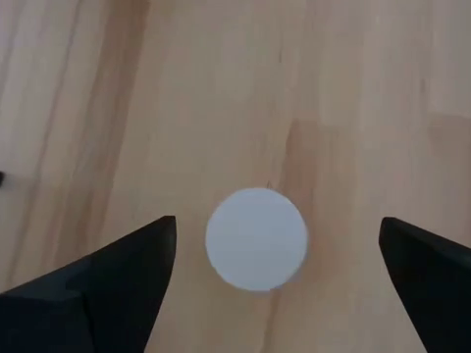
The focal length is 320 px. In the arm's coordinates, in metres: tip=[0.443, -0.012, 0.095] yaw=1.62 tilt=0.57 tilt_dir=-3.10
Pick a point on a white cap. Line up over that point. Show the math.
White cap: pixel (256, 238)
Where the gripper would land: (279, 238)
Offset right in the image ≈ -0.010 m
Offset up in the image ≈ -0.001 m
Image right, in the arm's axes = (cos(yaw), sin(yaw)) = (cos(1.62), sin(1.62)) = (-0.049, 0.999)
Image up, in the arm's axes = (-sin(yaw), cos(yaw)) = (-0.999, -0.049)
Move = offset right × image right + offset up × image up = -0.010 × (-0.049, 0.999) + (-0.001) × (-0.999, -0.049) = (0.001, -0.010) m
New position = tip + move = (0.443, -0.012) + (0.001, -0.010) = (0.444, -0.022) m
Length of the move = √(0.001² + (-0.010)²) = 0.010 m
Lined up already (within 0.02 m)? 0.010 < 0.02, so yes
